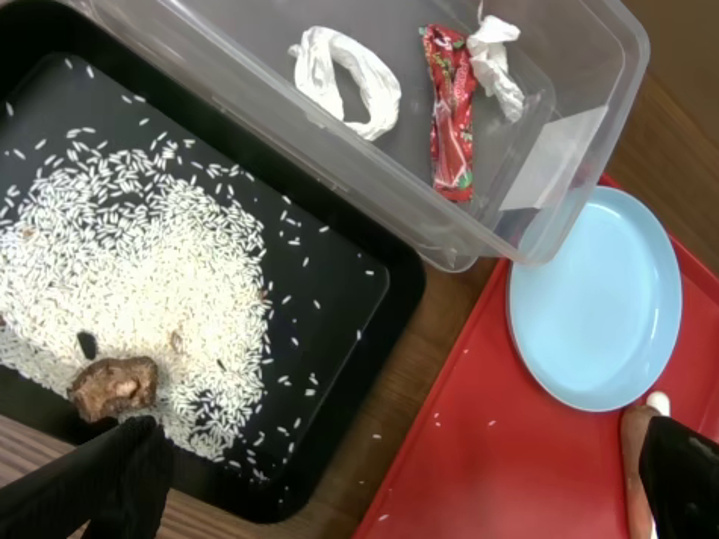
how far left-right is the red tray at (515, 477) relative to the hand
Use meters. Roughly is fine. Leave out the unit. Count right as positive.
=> +0.09
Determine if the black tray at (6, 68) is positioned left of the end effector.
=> yes
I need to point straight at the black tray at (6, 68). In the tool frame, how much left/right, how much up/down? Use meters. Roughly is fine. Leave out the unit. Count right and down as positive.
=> [-0.21, -0.05]
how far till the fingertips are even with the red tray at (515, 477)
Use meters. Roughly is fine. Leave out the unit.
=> 0.20
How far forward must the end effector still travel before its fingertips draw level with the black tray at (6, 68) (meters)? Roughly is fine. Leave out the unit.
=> 0.21
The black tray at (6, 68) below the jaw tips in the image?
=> no
